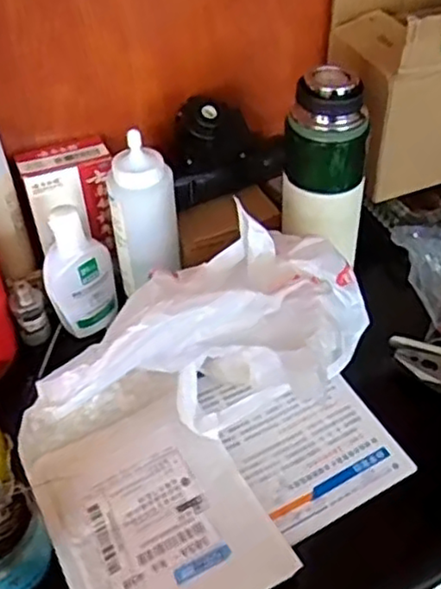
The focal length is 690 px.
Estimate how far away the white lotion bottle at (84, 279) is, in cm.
55.3
